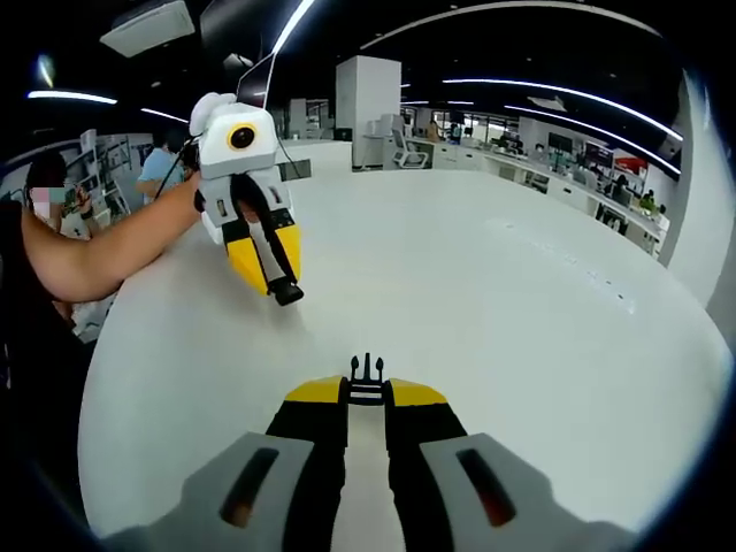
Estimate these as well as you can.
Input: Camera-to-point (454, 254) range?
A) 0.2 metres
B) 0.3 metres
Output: B
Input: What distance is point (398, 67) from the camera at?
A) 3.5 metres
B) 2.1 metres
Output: A
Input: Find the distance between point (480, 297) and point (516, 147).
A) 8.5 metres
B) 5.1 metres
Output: B
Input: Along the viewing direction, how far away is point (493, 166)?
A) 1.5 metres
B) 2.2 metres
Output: B
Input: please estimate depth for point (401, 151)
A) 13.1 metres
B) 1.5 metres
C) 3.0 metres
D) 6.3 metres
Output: C
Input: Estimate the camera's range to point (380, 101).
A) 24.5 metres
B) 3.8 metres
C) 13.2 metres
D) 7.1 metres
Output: B
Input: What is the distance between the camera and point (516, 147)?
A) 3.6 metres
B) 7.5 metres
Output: A
